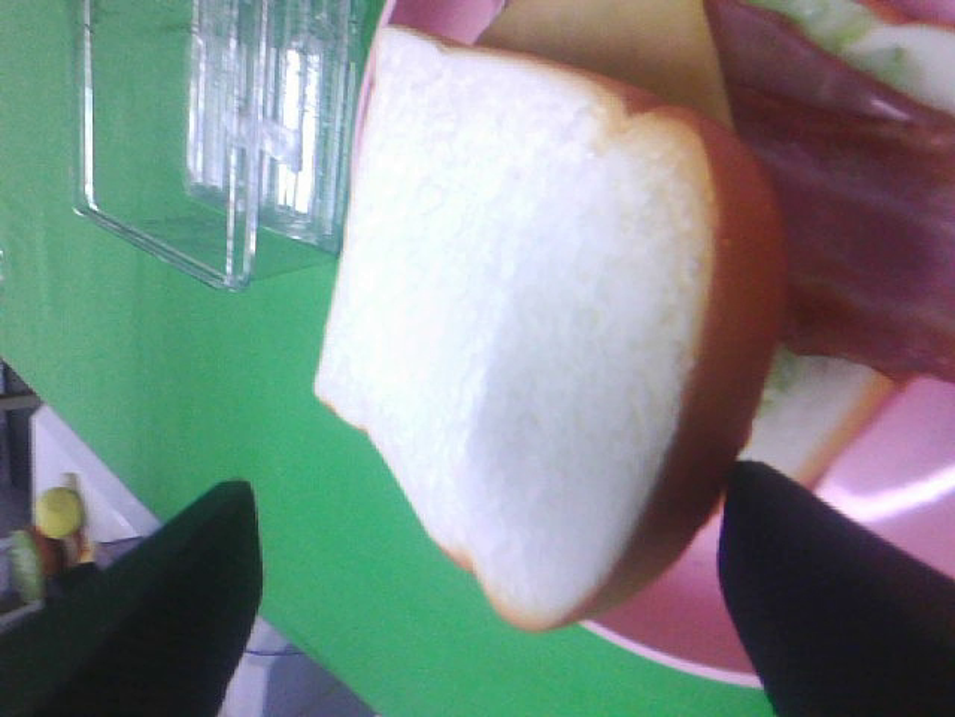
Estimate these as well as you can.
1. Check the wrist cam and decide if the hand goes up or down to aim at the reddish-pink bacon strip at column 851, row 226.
up
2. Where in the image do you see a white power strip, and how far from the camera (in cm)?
I don't see any white power strip in this image.
